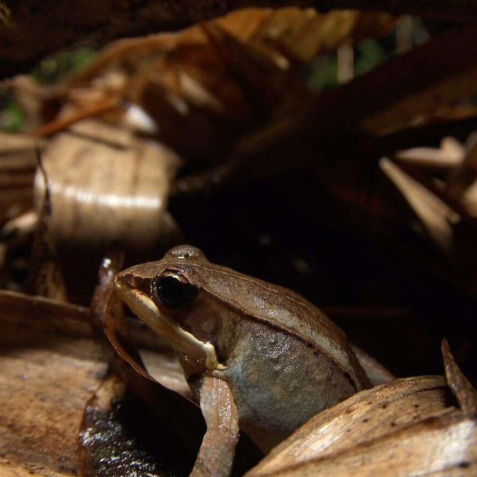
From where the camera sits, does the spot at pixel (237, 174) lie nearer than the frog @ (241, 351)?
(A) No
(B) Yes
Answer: A
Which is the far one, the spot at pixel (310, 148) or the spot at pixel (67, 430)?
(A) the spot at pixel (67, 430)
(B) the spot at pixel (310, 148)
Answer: B
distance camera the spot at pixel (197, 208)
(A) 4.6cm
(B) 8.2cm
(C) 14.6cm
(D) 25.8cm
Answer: C
